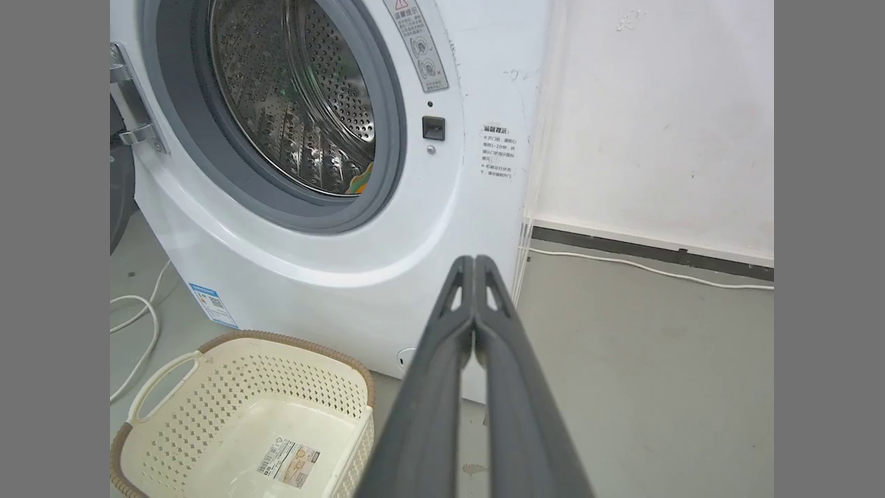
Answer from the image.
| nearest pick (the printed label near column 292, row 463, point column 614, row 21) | the printed label near column 292, row 463 |
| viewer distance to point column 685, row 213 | 0.78 meters |
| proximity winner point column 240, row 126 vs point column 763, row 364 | point column 240, row 126 |
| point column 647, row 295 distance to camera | 0.79 meters |
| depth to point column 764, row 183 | 0.68 meters |
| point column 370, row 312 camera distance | 0.51 meters |
